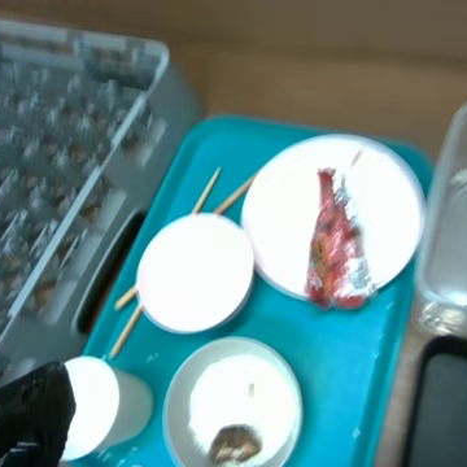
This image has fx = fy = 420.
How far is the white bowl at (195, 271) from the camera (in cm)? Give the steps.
Actual span ≈ 11.9 cm
Edges: (195, 214), (195, 331)
Apparent span = 331 - 214 = 117 px
Depth = focal length × actual span / apparent span = 420 × 11.9 / 117 = 42.7 cm
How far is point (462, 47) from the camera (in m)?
0.478
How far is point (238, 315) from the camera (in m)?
0.432
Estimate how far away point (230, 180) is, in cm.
50.2
